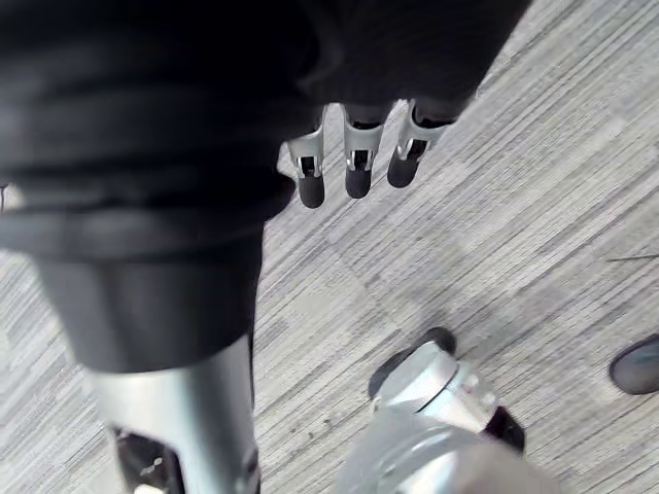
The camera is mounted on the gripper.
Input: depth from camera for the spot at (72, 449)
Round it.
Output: around 78 centimetres
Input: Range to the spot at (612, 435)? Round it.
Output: around 47 centimetres
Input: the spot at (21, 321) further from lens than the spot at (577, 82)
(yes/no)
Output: yes
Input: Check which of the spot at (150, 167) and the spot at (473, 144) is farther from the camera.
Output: the spot at (473, 144)
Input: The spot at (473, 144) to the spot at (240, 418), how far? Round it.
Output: around 60 centimetres
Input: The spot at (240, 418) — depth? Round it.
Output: around 6 centimetres
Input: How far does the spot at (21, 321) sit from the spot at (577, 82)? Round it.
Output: around 141 centimetres
